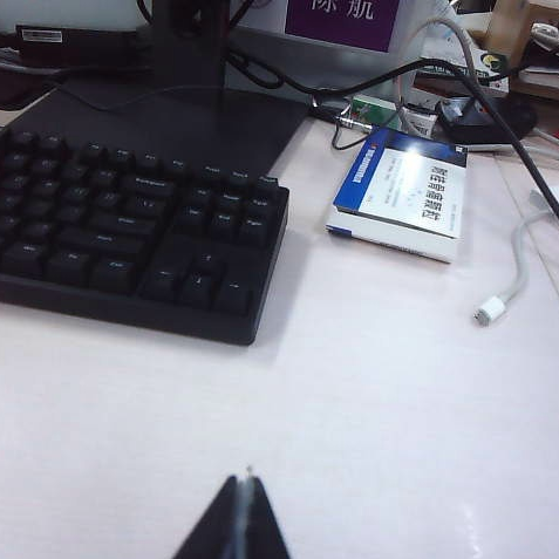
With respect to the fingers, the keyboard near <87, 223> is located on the left.
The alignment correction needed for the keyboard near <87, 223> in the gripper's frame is 12 cm left and 4 cm down.
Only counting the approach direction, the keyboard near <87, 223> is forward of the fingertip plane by 22 cm.
